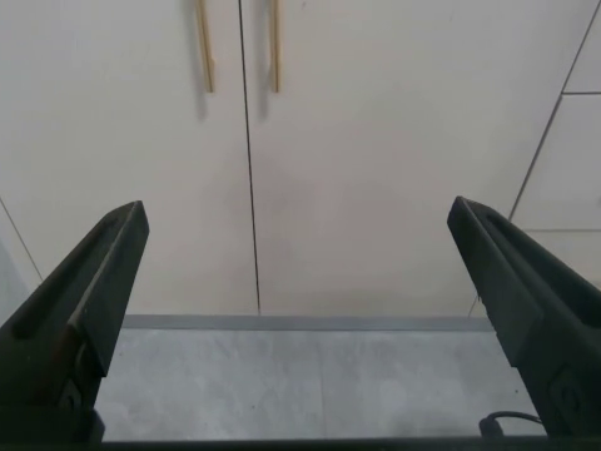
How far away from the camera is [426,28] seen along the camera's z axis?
486 mm

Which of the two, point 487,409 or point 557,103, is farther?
point 487,409

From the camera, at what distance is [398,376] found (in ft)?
2.688

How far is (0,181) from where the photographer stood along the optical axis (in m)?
0.586

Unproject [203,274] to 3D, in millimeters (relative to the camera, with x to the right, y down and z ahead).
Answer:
(-177, 89, 717)

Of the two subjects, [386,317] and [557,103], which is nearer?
[557,103]

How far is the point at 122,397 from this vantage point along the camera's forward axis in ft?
2.485

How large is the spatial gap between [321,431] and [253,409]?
13.1cm

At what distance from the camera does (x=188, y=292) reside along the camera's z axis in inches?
29.33

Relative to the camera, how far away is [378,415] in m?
0.757

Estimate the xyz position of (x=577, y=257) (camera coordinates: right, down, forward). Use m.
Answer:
(0.467, 0.054, 0.717)

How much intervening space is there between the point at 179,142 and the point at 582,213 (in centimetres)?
62.4

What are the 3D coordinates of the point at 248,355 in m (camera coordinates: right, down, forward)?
(-0.113, 0.273, 0.846)

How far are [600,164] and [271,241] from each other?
0.497 metres

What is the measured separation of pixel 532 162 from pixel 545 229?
137 mm

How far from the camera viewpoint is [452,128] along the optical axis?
56.6 cm

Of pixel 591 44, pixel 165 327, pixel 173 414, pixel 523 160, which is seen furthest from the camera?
pixel 165 327

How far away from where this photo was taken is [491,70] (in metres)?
0.521

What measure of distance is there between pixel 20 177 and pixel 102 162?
13.6 centimetres

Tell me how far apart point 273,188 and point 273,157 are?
5.2 cm

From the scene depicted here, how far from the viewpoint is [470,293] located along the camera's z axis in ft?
2.518

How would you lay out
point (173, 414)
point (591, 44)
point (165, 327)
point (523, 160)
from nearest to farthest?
1. point (591, 44)
2. point (523, 160)
3. point (173, 414)
4. point (165, 327)

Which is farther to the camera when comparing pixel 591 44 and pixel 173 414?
pixel 173 414
